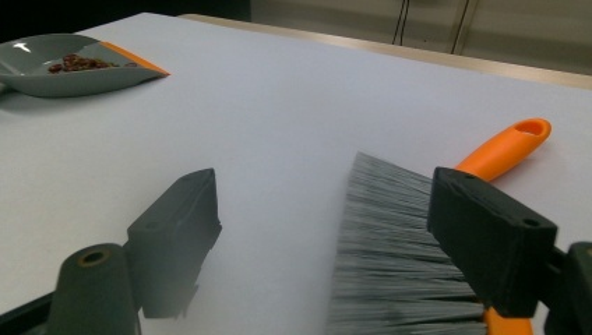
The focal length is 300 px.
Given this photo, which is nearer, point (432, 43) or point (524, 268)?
point (524, 268)

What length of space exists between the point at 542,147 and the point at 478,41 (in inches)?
49.42

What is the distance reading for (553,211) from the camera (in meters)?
0.18

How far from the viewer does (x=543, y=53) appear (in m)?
1.15

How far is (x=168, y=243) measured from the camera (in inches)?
2.55

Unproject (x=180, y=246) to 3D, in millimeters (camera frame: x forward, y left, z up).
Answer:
(69, 26, -18)

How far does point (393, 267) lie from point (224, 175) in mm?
124

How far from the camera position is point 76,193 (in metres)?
0.20

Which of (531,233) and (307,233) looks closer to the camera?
(531,233)

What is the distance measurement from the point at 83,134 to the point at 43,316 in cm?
25.0

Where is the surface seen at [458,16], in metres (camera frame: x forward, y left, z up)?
(1.210, -0.656, 0.607)

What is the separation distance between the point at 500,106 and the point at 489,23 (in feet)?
3.89

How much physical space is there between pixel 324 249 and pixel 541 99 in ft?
0.87

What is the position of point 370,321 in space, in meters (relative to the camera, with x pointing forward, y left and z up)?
(0.134, -0.034, -0.069)

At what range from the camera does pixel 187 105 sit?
294 millimetres

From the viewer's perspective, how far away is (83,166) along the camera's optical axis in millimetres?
225

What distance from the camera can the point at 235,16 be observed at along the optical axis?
127.3cm

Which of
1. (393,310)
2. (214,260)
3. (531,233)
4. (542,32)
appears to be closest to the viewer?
(531,233)

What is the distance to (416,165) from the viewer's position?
215 millimetres

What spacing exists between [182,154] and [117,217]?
6.6 cm

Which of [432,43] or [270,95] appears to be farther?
[432,43]

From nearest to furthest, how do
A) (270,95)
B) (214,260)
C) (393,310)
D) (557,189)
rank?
(393,310)
(214,260)
(557,189)
(270,95)

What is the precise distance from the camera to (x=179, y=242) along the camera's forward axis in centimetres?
6.9
